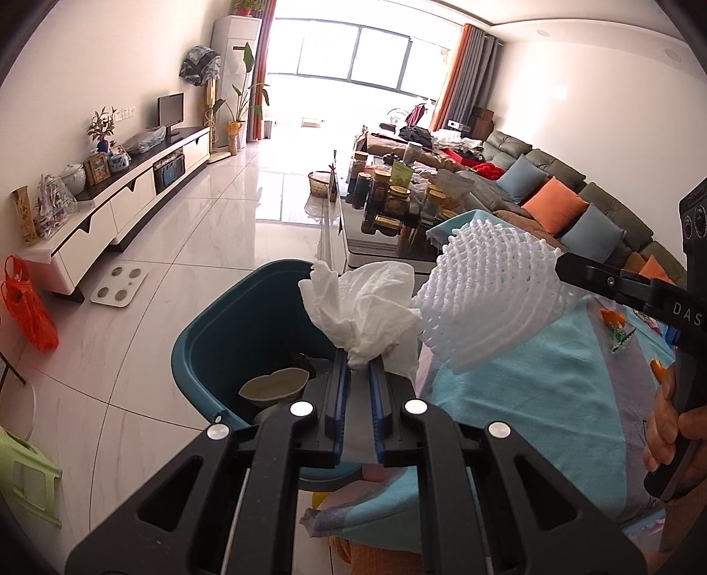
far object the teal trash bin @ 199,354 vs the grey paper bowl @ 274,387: The grey paper bowl.
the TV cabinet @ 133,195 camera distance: 1149 millimeters.
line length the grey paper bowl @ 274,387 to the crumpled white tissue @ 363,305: 252 millimeters.
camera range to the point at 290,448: 60 millimeters.
